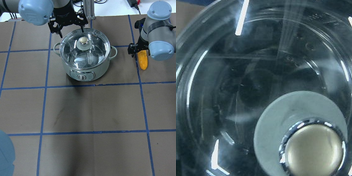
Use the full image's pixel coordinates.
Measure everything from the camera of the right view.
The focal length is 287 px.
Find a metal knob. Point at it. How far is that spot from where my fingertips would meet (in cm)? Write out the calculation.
Where the fingertips would meet: pixel (267, 165), depth ≈ 16.0 cm
Metal knob: pixel (313, 151), depth ≈ 18.5 cm
Ahead = object depth - fingertip depth = 18.5 - 16.0 = 2.5 cm
Right of the fingertips ≈ 3.1 cm
Down from the fingertips ≈ 0.0 cm
Straight-line distance = √(ahead² + right² + down²) = √(2.5² + 3.1² + 0.0²) = 4.0 cm
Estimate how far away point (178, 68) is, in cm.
24.1
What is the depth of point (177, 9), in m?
0.355
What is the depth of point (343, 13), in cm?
25.4
